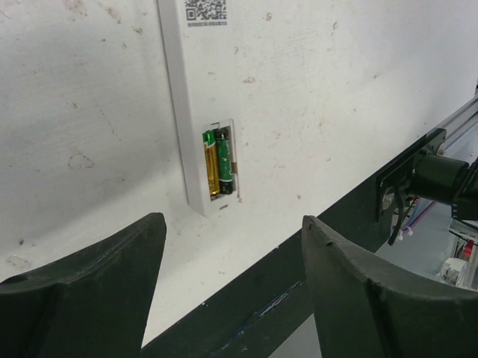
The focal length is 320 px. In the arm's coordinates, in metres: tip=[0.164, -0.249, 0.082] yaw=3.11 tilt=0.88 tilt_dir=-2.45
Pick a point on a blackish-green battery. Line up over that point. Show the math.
Blackish-green battery: at (222, 137)
Spot straight below the gripper: (157, 179)
Error right in the image ≈ 0.036 m
Error up in the image ≈ 0.024 m
Image right, in the arm's axes = (cos(yaw), sin(yaw)) = (cos(3.11), sin(3.11)) = (-1.000, 0.032)
Image up, in the arm's axes = (-sin(yaw), cos(yaw)) = (-0.032, -1.000)
Move = error right × image right + error up × image up = 0.036 × (-1.000, 0.032) + 0.024 × (-0.032, -1.000) = (-0.037, -0.023) m
New position = tip + move = (0.164, -0.249) + (-0.037, -0.023) = (0.127, -0.272) m
Length of the move = √((-0.037)² + (-0.023)²) = 0.044 m
Lined up already (within 0.02 m)? 0.044 ≥ 0.02, so no
